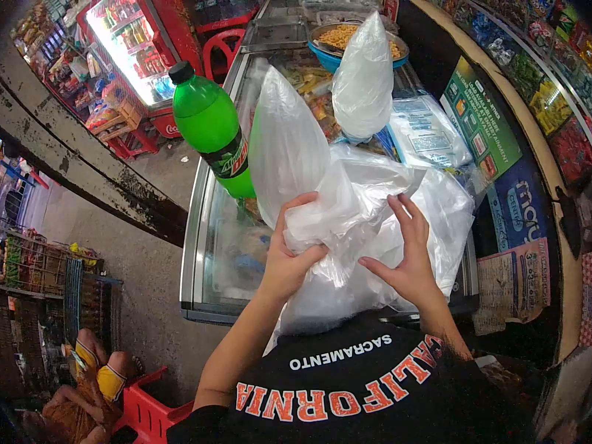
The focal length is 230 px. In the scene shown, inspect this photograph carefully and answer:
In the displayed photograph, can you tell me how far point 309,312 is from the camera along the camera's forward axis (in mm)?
249

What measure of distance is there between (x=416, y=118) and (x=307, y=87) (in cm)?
40.8

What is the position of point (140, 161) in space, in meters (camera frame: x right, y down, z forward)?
(-1.443, -0.565, 1.691)

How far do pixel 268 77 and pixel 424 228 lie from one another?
25.5cm

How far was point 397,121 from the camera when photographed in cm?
50.0

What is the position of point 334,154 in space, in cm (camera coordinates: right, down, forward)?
(9.0, -16.1, 51.9)

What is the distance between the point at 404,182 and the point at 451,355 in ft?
0.729

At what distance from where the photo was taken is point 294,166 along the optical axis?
238 millimetres

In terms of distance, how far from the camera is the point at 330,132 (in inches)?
26.87

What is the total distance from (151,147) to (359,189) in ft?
6.931

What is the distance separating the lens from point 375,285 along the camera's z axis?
275 mm

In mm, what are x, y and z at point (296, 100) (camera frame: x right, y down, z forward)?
(0, -115, 193)

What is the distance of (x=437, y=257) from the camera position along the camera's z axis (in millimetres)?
364

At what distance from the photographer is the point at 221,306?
1.511ft

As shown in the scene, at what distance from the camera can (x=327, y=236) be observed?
0.246 meters

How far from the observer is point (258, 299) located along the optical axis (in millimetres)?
247
